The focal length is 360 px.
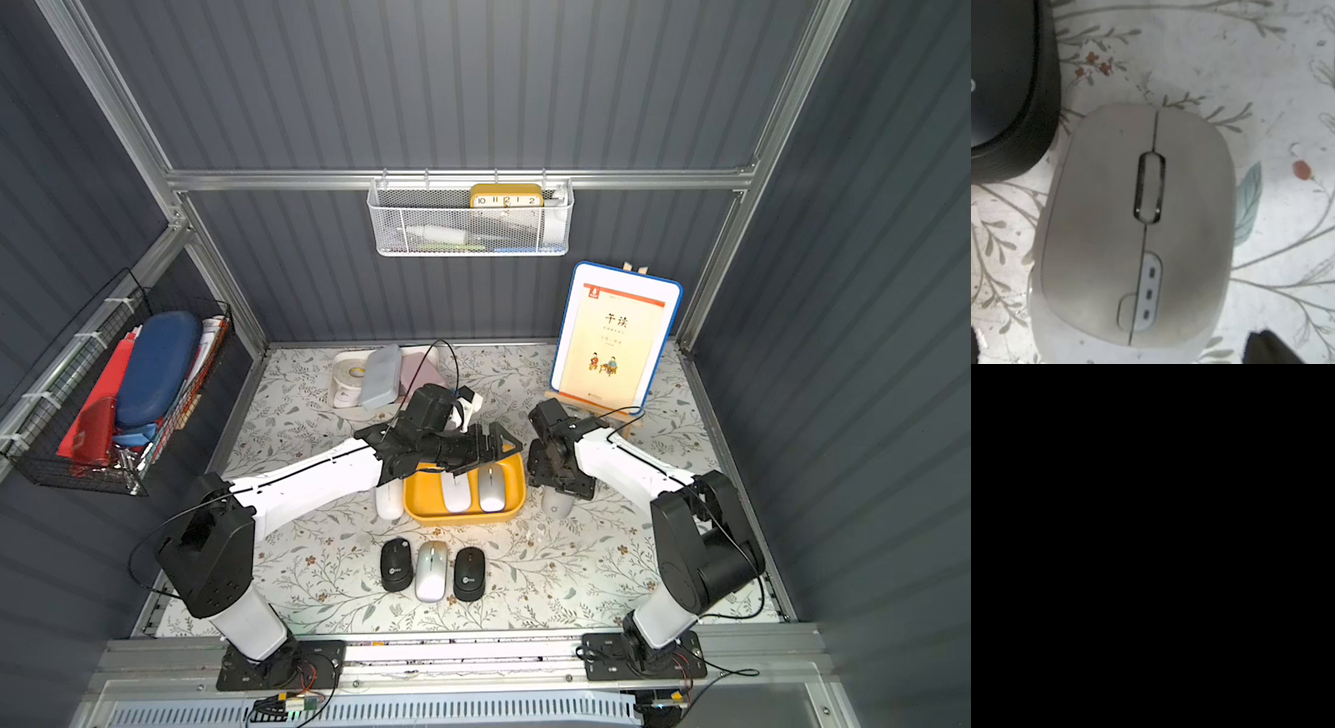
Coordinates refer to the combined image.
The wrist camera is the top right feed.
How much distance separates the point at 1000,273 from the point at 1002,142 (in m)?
0.07

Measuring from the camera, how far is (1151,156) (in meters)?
0.11

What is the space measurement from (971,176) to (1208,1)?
9.8 cm

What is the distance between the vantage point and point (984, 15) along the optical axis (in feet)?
0.32

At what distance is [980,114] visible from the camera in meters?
0.10

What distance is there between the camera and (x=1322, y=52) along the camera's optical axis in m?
0.13

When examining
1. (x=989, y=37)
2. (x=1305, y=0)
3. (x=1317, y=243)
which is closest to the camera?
(x=989, y=37)

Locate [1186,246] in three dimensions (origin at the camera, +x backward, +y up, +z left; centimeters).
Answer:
(-11.4, -1.8, -1.0)

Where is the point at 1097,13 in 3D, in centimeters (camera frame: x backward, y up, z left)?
(-12.0, 5.6, 2.0)

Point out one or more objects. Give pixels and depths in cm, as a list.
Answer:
- grey mouse [1136,240]: 10.9 cm

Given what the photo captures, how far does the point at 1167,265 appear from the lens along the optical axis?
11.2 cm

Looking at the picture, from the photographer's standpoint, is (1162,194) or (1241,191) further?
(1241,191)

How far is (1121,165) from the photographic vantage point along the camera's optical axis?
0.11 m

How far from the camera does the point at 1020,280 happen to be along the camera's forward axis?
148 mm

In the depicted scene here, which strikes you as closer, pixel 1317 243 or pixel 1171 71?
pixel 1171 71

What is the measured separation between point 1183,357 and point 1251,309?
0.154 feet

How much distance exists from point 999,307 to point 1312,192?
135 mm

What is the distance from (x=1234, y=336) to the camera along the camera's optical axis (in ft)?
0.54
